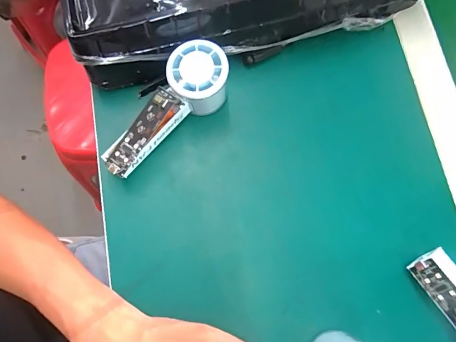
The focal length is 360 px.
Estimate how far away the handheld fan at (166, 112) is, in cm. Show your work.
Endpoints: (216, 44), (124, 178)
Real size: about 16.1 cm
Size in pixels = sqrt((216 - 124)^2 + (178 - 44)^2) = 163 px
Depth = focal length * real size / size in pixels = 360 * 16.1 / 163 = 35.6 cm
